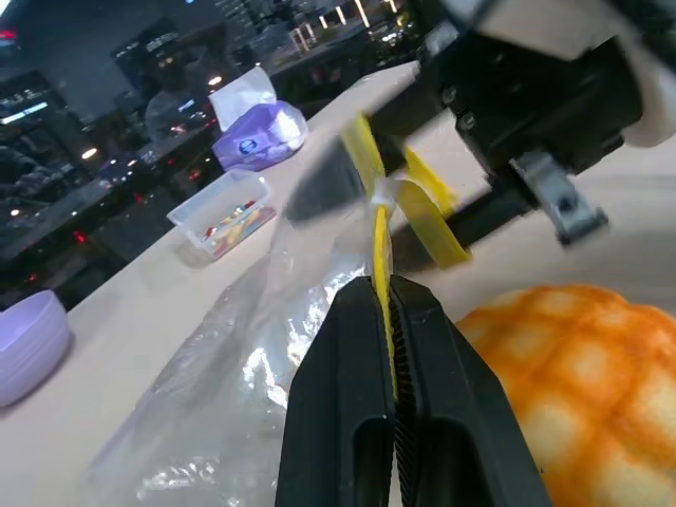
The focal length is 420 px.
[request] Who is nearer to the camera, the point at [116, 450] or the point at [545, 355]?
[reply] the point at [545, 355]
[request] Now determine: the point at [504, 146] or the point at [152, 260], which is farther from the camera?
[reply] the point at [152, 260]
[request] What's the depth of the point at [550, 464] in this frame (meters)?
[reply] 0.107 m
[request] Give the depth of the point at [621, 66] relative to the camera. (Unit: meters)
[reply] 0.110 m
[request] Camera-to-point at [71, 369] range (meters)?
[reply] 0.382 m
